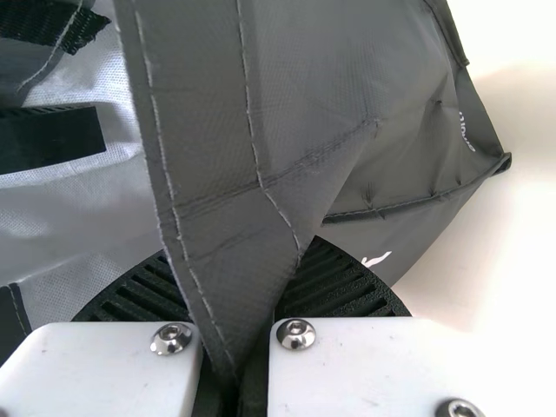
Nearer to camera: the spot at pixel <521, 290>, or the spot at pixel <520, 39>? spot at pixel <521, 290>
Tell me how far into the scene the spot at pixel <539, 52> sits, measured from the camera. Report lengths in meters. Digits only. 0.365
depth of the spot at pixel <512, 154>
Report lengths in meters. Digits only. 0.348
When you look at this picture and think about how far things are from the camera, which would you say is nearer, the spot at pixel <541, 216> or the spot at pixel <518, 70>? spot at pixel <541, 216>
